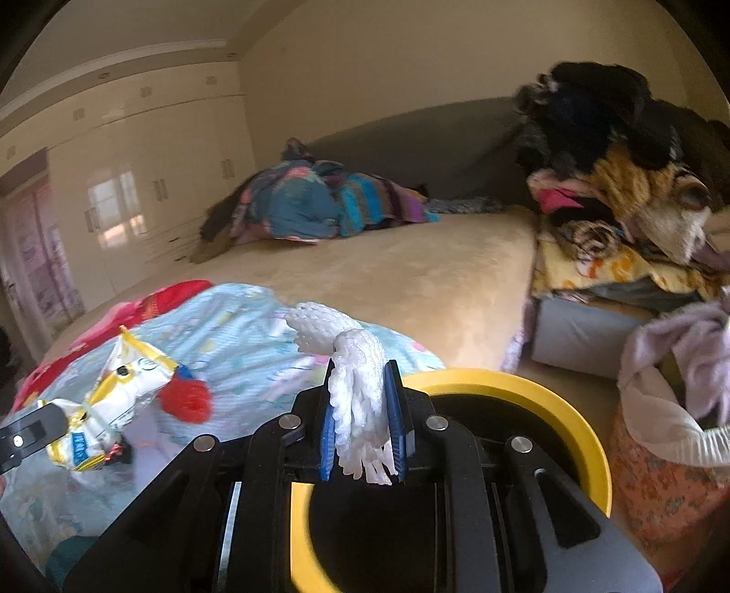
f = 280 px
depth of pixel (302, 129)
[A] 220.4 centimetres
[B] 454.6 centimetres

A

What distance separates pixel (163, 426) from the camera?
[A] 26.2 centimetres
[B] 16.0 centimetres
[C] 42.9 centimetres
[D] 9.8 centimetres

A

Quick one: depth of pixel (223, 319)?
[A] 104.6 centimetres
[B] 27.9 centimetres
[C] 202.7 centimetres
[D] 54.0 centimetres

D

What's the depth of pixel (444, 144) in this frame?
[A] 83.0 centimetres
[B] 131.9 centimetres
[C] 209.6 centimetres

B

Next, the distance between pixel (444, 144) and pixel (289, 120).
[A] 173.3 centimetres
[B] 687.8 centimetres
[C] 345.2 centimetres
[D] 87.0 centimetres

A

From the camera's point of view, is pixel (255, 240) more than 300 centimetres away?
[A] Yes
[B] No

B

